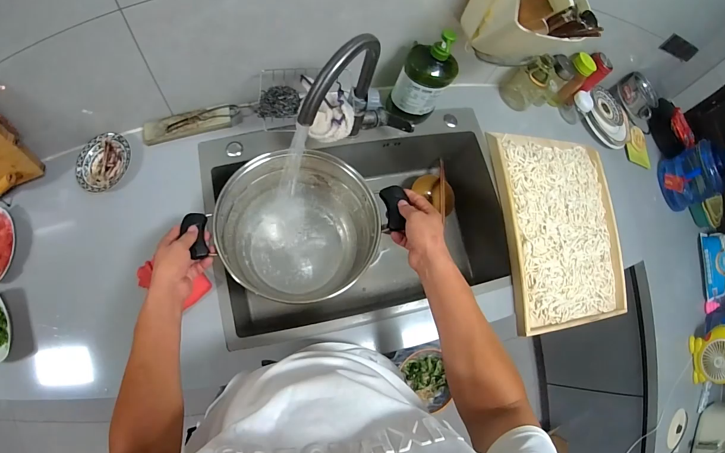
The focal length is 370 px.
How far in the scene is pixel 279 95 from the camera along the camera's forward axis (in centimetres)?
62.9

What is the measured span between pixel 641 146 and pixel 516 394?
1048 millimetres

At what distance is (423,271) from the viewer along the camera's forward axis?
0.531 meters

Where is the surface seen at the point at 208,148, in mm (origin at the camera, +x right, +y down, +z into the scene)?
(-325, -172, 721)

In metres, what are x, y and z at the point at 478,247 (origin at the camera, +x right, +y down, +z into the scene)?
(0.295, 0.050, 0.896)

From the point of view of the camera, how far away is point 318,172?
69.9 cm

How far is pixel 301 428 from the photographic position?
0.330 metres

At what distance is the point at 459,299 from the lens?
1.595 ft

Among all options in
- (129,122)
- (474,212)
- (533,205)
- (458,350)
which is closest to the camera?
(458,350)

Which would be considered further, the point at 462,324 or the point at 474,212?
the point at 474,212

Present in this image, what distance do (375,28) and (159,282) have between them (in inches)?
22.98

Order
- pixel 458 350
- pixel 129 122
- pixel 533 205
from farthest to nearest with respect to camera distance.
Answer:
pixel 533 205, pixel 129 122, pixel 458 350

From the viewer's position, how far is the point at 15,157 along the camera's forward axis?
0.481m

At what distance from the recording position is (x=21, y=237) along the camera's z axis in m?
0.547

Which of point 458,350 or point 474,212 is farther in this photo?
point 474,212

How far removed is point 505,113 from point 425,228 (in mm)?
744

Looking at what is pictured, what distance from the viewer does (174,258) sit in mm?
469

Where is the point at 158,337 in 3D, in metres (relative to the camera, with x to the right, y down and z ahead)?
(-0.257, 0.143, 0.397)

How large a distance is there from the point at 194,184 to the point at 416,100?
495 millimetres

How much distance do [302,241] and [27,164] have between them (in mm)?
632

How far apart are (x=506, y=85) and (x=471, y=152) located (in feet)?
0.787

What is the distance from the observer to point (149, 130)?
68.0 cm
